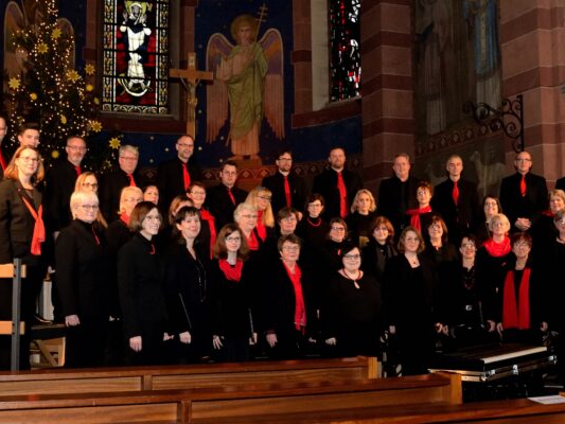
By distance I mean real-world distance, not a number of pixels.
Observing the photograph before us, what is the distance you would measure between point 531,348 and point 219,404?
3.39 m

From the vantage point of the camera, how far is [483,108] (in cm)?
1107

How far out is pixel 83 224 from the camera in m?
5.79

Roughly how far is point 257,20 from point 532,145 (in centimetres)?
769

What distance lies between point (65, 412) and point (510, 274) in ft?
16.8

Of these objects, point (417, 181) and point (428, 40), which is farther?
point (428, 40)

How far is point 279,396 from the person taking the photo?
3340mm

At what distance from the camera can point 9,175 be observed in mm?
6122

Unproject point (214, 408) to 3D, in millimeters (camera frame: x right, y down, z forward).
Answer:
(-256, 743, 3186)

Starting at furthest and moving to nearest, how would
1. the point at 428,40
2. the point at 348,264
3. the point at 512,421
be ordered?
the point at 428,40, the point at 348,264, the point at 512,421

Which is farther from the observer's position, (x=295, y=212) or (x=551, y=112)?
(x=551, y=112)

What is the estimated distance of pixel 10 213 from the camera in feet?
19.7

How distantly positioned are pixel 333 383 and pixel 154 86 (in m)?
13.6

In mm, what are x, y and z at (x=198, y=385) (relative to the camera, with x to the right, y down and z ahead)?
(-419, 867, 4222)

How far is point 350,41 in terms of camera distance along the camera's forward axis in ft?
49.9

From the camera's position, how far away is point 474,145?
1136 centimetres

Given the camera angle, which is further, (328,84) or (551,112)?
(328,84)

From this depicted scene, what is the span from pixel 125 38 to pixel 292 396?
1401cm

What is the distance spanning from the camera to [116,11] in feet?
53.7

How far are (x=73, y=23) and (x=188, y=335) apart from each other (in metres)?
11.3

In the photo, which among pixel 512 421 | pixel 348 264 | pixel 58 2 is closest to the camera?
pixel 512 421

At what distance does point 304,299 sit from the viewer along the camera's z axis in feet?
22.4

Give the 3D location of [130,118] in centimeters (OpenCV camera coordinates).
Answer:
(-287, -178, 1599)
